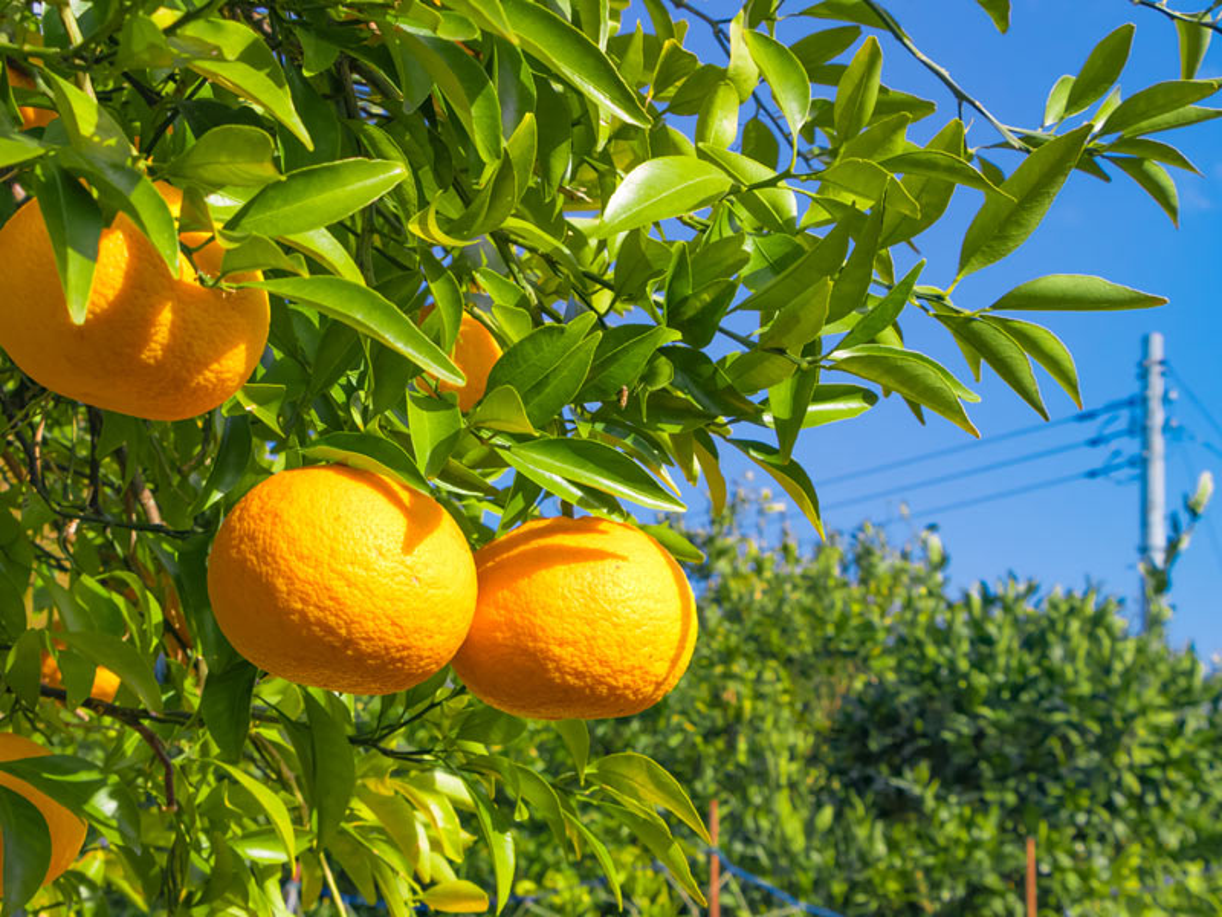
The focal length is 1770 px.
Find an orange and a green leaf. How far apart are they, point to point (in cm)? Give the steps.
Orange: pixel (342, 581), depth ~ 56.9 cm
Green leaf: pixel (365, 318), depth ~ 53.1 cm
Gap in the image plane ~ 8.2 cm
Depth gap = 56.9 - 53.1 = 3.8 cm
Distance = sqrt(gap in the image plane**2 + depth gap**2) = sqrt(8.2**2 + 3.8**2) = 9.0 cm
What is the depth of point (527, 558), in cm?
62.4
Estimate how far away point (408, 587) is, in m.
0.575
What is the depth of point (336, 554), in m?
0.568
